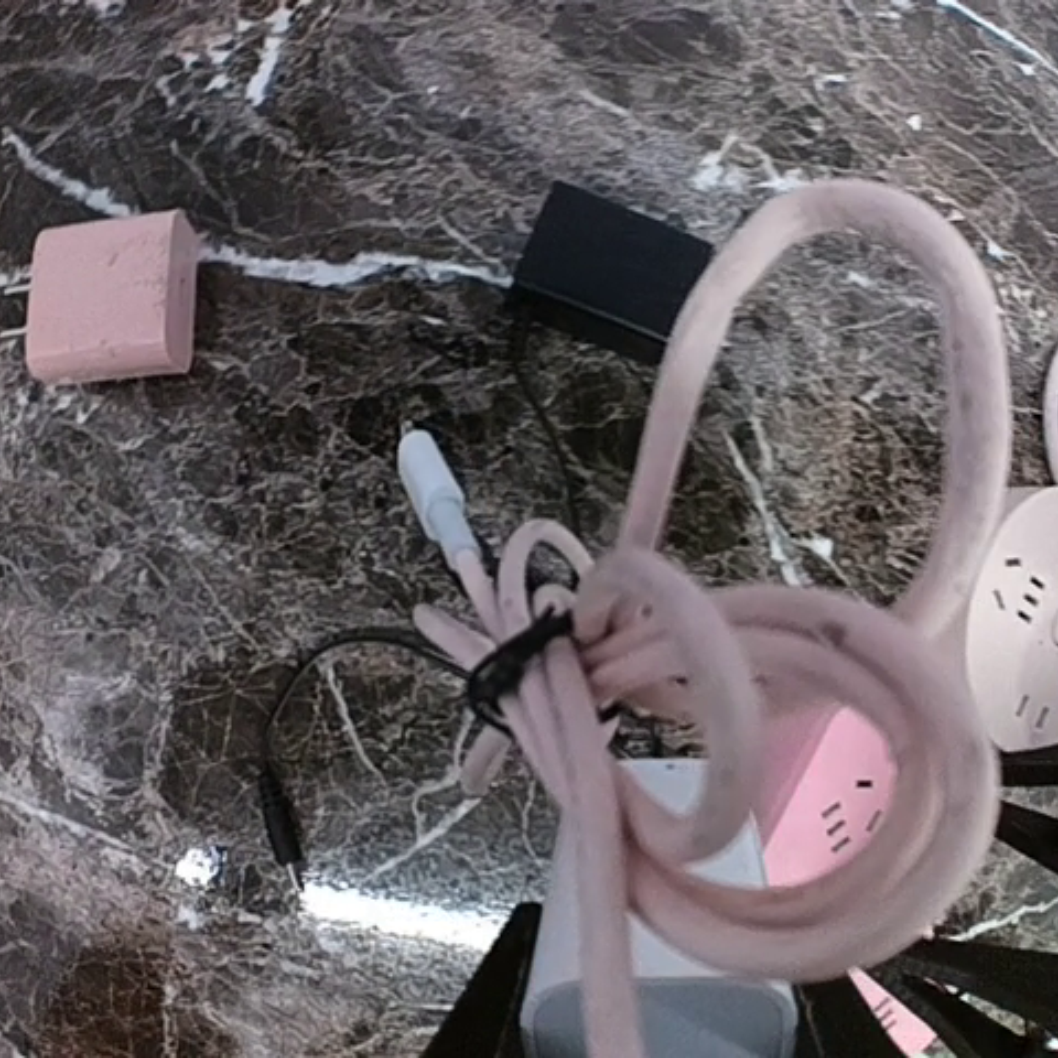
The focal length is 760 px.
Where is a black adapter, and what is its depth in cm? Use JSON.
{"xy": [607, 274], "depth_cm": 19.1}
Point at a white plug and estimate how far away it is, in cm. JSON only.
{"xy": [435, 494], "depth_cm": 19.5}
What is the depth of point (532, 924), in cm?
8.3
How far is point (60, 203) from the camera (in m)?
0.17
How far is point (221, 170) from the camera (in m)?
0.18
